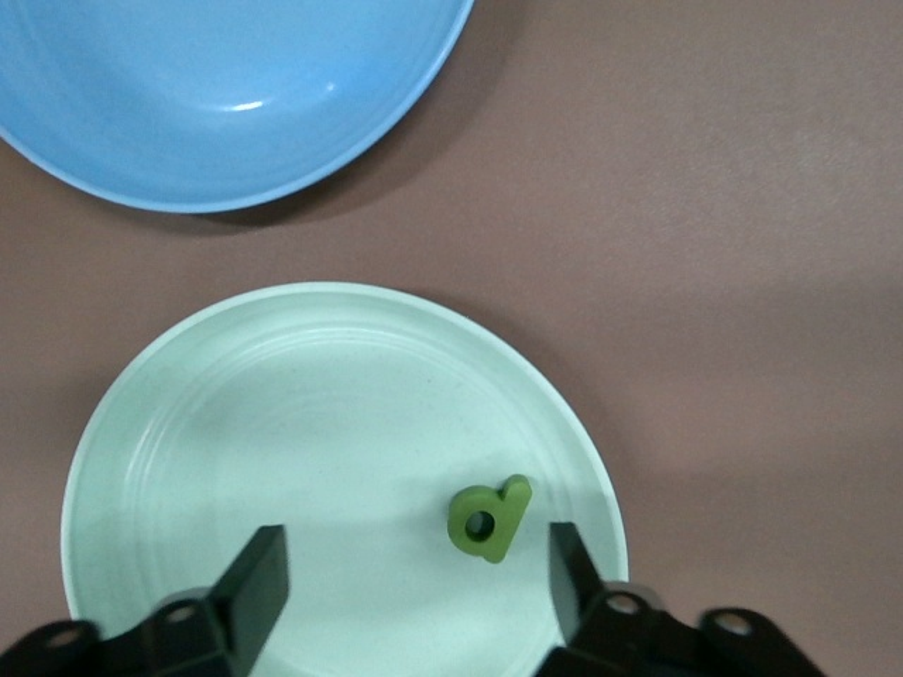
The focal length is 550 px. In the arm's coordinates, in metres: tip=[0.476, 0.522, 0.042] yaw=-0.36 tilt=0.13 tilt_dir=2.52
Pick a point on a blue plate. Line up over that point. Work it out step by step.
Blue plate: at (212, 85)
Spot straight below the gripper: (438, 491)
Error right in the picture: about -0.080 m
Error up in the picture: about 0.149 m
Picture right, in the arm's axes = (cos(yaw), sin(yaw)) = (cos(-0.36), sin(-0.36)) = (0.936, -0.352)
Picture up, in the arm's axes = (-sin(yaw), cos(yaw)) = (0.352, 0.936)
Move = error right * picture right + error up * picture up = -0.080 * (0.936, -0.352) + 0.149 * (0.352, 0.936) = (-0.022, 0.168) m
New position = tip + move = (0.476, 0.522) + (-0.022, 0.168) = (0.454, 0.690) m
Distance to move = sqrt((-0.022)^2 + 0.168^2) = 0.169 m
Lined up before moving (within 0.02 m)? 0.169 >= 0.02, so no
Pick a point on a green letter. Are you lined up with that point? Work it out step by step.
Green letter: at (487, 518)
Spot straight below the gripper: (438, 491)
Error right in the picture: about 0.018 m
Error up in the picture: about -0.009 m
Picture right, in the arm's axes = (cos(yaw), sin(yaw)) = (cos(-0.36), sin(-0.36)) = (0.936, -0.352)
Picture up, in the arm's axes = (-sin(yaw), cos(yaw)) = (0.352, 0.936)
Move = error right * picture right + error up * picture up = 0.018 * (0.936, -0.352) + (-0.009) * (0.352, 0.936) = (0.014, -0.015) m
New position = tip + move = (0.476, 0.522) + (0.014, -0.015) = (0.490, 0.507) m
Distance to move = sqrt(0.014^2 + (-0.015)^2) = 0.021 m
Lined up (within 0.02 m)? 0.021 >= 0.02, so no
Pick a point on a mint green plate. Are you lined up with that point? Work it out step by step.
Mint green plate: at (282, 423)
Spot straight below the gripper: (438, 491)
Error right in the picture: about -0.059 m
Error up in the picture: about 0.025 m
Picture right, in the arm's axes = (cos(yaw), sin(yaw)) = (cos(-0.36), sin(-0.36)) = (0.936, -0.352)
Picture up, in the arm's axes = (-sin(yaw), cos(yaw)) = (0.352, 0.936)
Move = error right * picture right + error up * picture up = -0.059 * (0.936, -0.352) + 0.025 * (0.352, 0.936) = (-0.046, 0.044) m
New position = tip + move = (0.476, 0.522) + (-0.046, 0.044) = (0.430, 0.566) m
Distance to move = sqrt((-0.046)^2 + 0.044^2) = 0.064 m
Lined up (within 0.02 m)? 0.064 >= 0.02, so no
